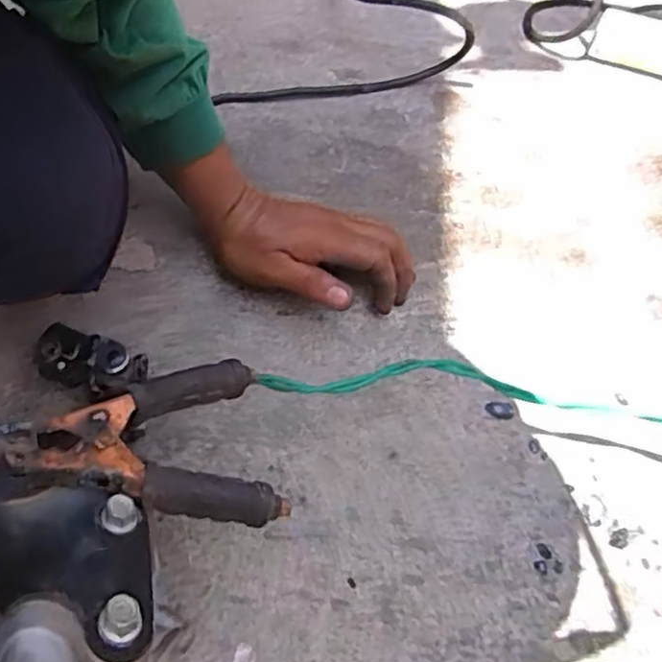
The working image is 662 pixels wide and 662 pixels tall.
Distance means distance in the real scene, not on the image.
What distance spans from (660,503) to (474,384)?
0.14 metres

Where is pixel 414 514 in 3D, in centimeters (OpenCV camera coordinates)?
(4.8, 11.5, 47.2)

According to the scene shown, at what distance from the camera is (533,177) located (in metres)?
0.67

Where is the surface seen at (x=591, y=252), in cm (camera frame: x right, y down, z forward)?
(21.7, -7.2, 64.0)

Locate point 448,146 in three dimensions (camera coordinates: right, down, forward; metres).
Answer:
(0.108, -0.180, 0.676)

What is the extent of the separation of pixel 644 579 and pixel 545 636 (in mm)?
81

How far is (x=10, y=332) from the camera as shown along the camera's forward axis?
0.47 metres

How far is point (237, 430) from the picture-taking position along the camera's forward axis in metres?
0.47

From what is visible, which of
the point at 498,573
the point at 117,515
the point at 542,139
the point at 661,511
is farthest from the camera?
the point at 542,139

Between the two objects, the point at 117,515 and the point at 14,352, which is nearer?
the point at 117,515

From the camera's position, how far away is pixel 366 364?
20.75 inches

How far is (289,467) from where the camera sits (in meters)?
0.46

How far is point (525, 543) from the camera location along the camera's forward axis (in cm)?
48.2

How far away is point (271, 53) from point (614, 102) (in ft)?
1.22

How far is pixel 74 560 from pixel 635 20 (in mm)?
901

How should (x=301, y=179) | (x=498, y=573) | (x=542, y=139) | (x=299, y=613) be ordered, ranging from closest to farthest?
(x=299, y=613)
(x=498, y=573)
(x=301, y=179)
(x=542, y=139)

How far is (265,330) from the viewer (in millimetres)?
516

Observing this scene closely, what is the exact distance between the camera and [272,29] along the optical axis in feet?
2.44

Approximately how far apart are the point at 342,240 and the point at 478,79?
0.35 metres

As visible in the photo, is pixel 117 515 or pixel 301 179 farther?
pixel 301 179

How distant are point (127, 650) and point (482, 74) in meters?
0.67

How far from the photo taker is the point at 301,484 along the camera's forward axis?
460 mm
